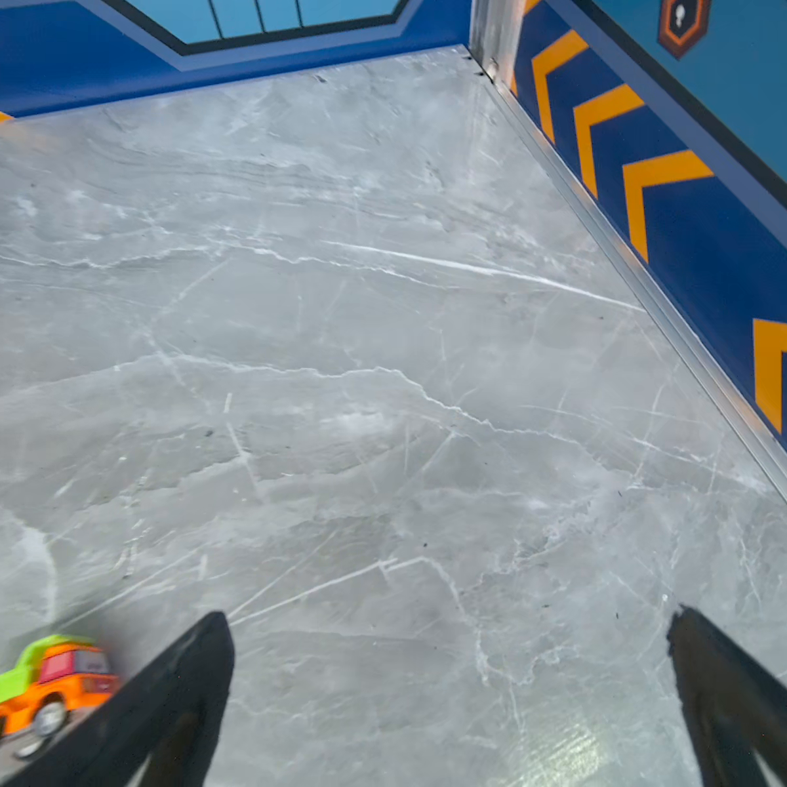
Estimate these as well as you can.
Please say distance from gripper finger tip until the toy truck at x=30, y=684. Use m.
=> ~0.187 meters
